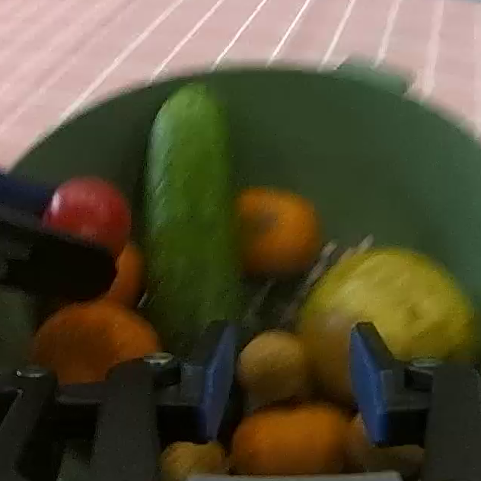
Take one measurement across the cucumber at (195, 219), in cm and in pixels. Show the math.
Real size ≈ 3.4 cm
Endpoints: (144, 223), (238, 216)
Size in the image = sqrt((238 - 144)^2 + (223 - 216)^2) = 94 px
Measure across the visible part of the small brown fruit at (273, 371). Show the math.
Real size ≈ 2.3 cm
Endpoints: (266, 333), (279, 402)
Size in the image = sqrt((279 - 266)^2 + (402 - 333)^2) = 70 px
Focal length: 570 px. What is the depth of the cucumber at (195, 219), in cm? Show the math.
Distance from the camera = focal length * real size / size in the image = 570 * 3.4 / 94 = 20.6 cm
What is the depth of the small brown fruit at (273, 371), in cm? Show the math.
Distance from the camera = focal length * real size / size in the image = 570 * 2.3 / 70 = 18.7 cm
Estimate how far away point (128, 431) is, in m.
0.076
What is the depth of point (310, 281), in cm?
25.2
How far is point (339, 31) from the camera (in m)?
0.439
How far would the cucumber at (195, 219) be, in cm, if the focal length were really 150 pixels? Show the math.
Distance from the camera = focal length * real size / size in the image = 150 * 3.4 / 94 = 5.4 cm
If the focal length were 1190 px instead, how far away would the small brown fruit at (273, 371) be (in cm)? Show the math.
Distance from the camera = focal length * real size / size in the image = 1190 * 2.3 / 70 = 39.1 cm
